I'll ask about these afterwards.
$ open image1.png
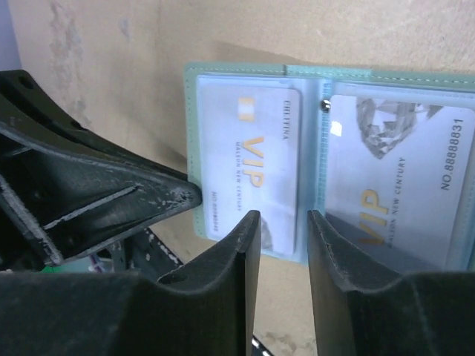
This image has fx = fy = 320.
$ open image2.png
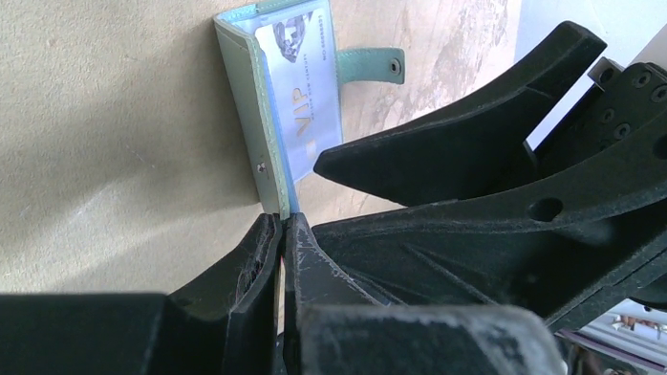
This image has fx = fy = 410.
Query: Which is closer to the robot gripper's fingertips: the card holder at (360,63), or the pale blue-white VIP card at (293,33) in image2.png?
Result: The pale blue-white VIP card
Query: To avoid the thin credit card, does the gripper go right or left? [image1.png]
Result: Right
